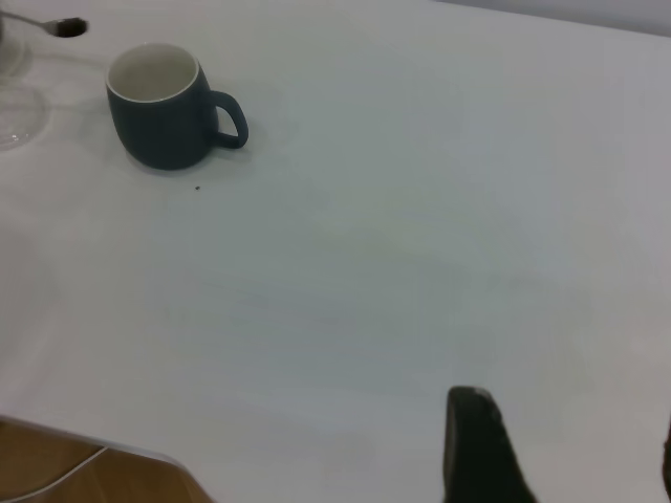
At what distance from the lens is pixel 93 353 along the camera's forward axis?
503 millimetres

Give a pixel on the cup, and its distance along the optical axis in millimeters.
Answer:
[163, 106], 532 millimeters

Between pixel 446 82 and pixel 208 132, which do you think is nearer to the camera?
pixel 208 132

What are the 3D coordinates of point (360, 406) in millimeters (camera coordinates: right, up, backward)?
(22, -111, -474)

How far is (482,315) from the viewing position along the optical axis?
1.667 ft

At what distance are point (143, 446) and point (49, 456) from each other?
0.07 m

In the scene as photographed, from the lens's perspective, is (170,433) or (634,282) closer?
(170,433)

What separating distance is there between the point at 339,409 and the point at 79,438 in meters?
0.19

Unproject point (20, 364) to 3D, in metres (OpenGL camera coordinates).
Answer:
(-0.240, -0.083, -0.499)

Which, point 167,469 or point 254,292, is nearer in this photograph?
point 167,469

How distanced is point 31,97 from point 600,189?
0.56 metres

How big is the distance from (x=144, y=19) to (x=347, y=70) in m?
0.24

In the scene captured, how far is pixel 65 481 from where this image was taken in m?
0.45

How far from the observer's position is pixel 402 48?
0.67 metres

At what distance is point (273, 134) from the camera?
61.7 cm

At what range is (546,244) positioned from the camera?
54.2 centimetres

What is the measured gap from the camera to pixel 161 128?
55.1 cm

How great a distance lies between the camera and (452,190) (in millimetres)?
575
